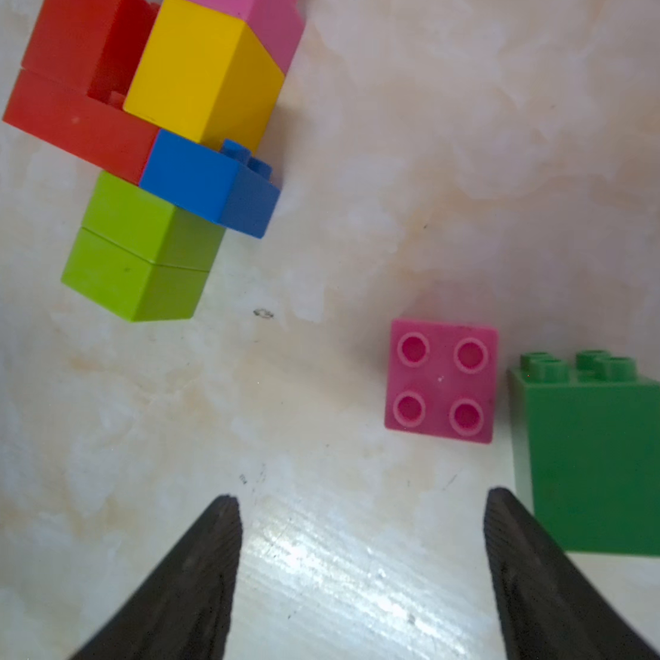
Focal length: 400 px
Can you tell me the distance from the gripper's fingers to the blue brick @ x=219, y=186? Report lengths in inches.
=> 3.8 inches.
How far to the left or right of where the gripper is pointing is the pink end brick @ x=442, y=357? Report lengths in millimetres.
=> Should be 23 millimetres right.
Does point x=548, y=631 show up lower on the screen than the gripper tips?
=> Yes.
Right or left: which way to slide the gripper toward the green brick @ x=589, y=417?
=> It's right for the green brick @ x=589, y=417.
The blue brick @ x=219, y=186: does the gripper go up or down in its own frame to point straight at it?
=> Go up.
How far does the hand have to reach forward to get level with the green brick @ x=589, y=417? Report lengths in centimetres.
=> 1.4 centimetres.
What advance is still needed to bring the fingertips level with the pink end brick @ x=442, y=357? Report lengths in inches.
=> I'd say 1.4 inches.
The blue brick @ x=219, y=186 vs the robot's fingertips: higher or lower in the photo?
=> In the photo, the blue brick @ x=219, y=186 appears higher than the robot's fingertips.
